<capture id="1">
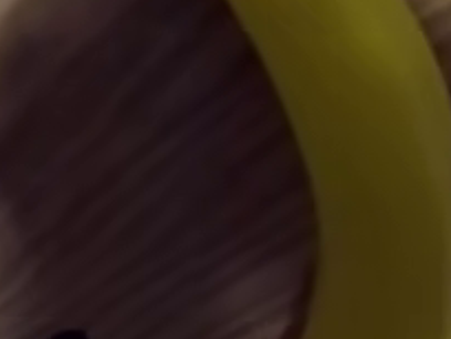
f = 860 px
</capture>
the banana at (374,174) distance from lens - 154 millimeters
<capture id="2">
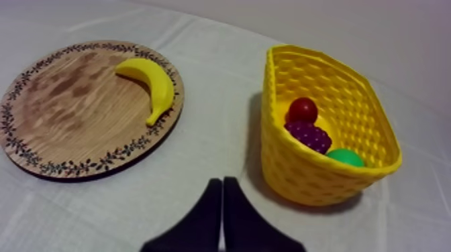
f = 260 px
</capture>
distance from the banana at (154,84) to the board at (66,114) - 136 millimeters
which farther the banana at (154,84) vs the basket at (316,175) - the banana
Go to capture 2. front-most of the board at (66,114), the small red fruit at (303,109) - the board
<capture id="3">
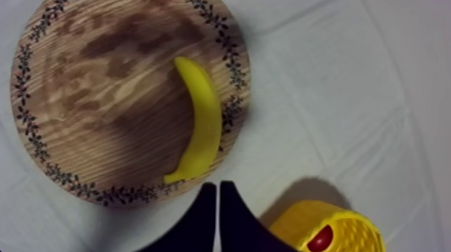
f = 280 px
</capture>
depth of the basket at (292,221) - 325 millimeters
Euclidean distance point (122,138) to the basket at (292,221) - 228 millimeters
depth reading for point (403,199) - 431 millimeters
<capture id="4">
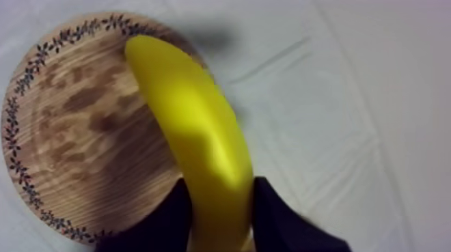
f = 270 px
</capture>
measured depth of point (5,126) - 259 millimeters
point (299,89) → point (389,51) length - 165 millimeters
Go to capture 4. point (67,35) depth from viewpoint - 279 millimeters
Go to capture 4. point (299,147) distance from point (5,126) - 417 millimeters
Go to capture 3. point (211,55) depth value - 331 millimeters
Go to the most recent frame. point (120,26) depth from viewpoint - 297 millimeters
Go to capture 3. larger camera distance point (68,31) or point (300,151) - point (300,151)
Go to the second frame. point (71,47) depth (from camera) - 413 millimeters
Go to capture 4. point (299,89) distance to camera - 376 millimeters
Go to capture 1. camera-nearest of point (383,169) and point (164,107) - point (383,169)
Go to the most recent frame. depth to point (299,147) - 382 millimeters
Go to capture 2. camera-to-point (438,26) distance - 470 millimeters
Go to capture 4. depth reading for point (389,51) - 346 millimeters
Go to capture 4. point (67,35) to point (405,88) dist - 499 millimeters
